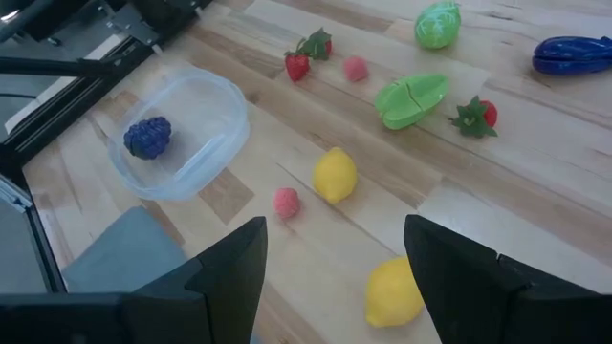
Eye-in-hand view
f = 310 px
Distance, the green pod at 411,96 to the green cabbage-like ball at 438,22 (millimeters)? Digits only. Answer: 103
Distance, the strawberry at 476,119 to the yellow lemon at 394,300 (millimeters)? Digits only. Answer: 176
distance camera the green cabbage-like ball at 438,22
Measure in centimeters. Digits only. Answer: 33.6
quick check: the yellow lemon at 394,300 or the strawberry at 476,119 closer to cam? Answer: yellow lemon
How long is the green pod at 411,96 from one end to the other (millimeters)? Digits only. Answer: 77
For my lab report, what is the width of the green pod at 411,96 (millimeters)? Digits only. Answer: 45
